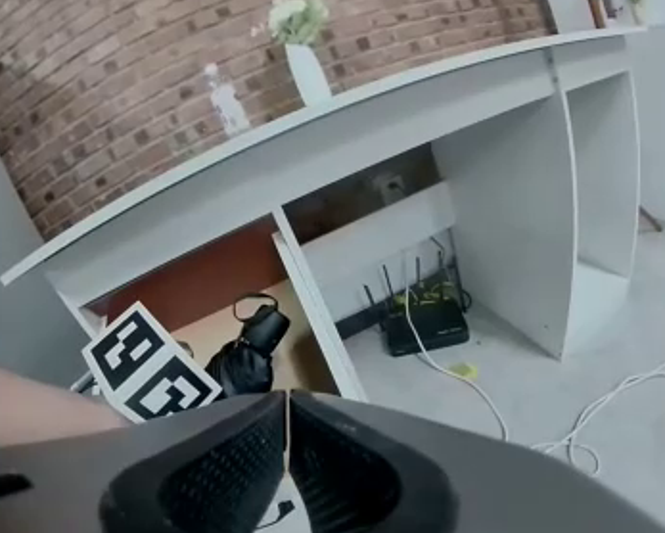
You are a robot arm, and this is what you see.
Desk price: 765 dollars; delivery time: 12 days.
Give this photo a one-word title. Desk
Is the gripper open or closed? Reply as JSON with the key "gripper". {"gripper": "closed"}
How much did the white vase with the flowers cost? Can't tell from the photo.
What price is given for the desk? 765 dollars
Camera-to-point at (298, 183) range? The camera is 326 mm from the point at (298, 183).
Of the spot at pixel (250, 353) and the router at pixel (426, 319), which has the smaller depth? The spot at pixel (250, 353), I think.
